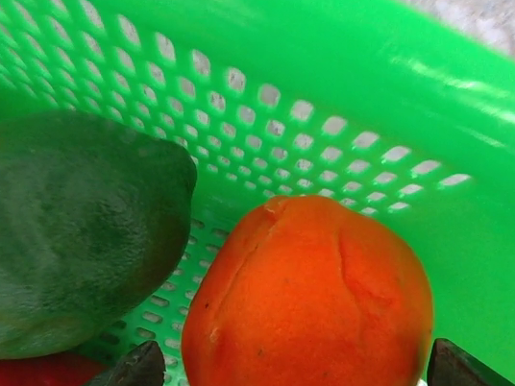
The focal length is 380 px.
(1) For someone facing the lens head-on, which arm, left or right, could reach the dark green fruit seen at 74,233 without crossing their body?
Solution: right
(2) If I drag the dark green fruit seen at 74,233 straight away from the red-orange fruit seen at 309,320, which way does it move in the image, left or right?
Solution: left
